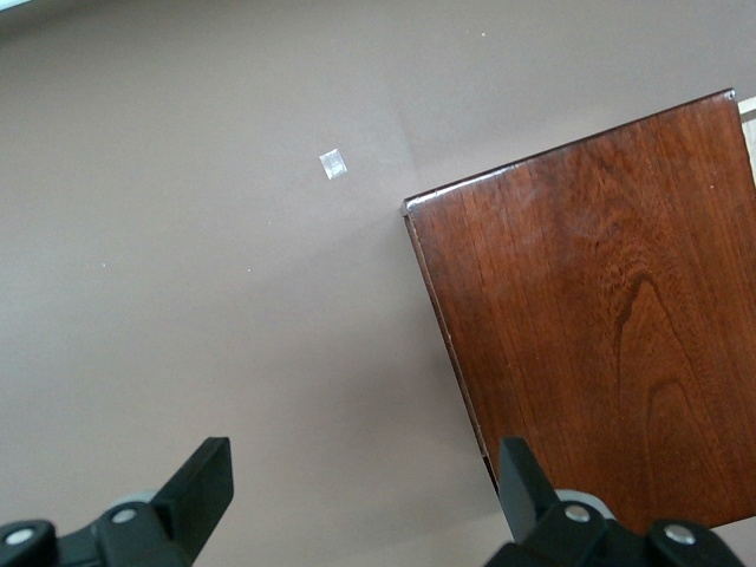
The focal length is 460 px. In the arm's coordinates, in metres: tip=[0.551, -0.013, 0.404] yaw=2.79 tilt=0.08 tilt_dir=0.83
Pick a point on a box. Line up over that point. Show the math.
Box: pixel (603, 307)
Spot straight below the gripper: (383, 285)
Offset right in the image ≈ 0.177 m
Offset up in the image ≈ 0.011 m, after correcting for the viewing angle (in raw pixels, the point is below the landing spot)
Image right, in the arm's axes = (cos(yaw), sin(yaw)) = (cos(2.79), sin(2.79)) = (-0.939, 0.344)
Image up, in the arm's axes = (-sin(yaw), cos(yaw)) = (-0.344, -0.939)
Move = offset right · image right + offset up · image up = 0.177 · (-0.939, 0.344) + 0.011 · (-0.344, -0.939) = (-0.170, 0.051) m
Target = tip + move = (0.551, -0.013) + (-0.170, 0.051) = (0.381, 0.038) m
Distance to move = √((-0.170)² + 0.051²) = 0.177 m
Lined up to begin with (within 0.02 m)? 0.177 ≥ 0.02, so no
